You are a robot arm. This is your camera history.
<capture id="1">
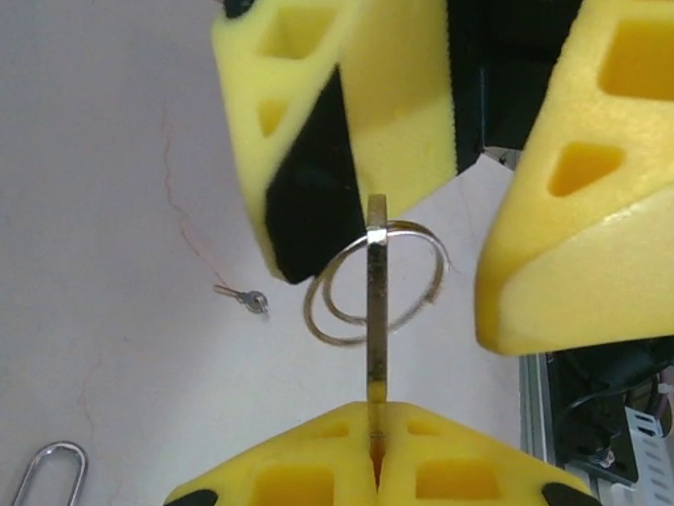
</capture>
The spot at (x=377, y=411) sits 8 cm from the camera.
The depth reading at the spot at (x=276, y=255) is 6 cm.
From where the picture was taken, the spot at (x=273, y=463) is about 7 cm away.
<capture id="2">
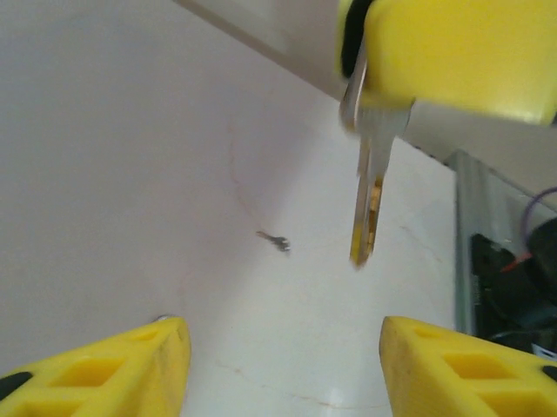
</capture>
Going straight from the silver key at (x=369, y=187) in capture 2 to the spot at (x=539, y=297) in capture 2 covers 38 cm.
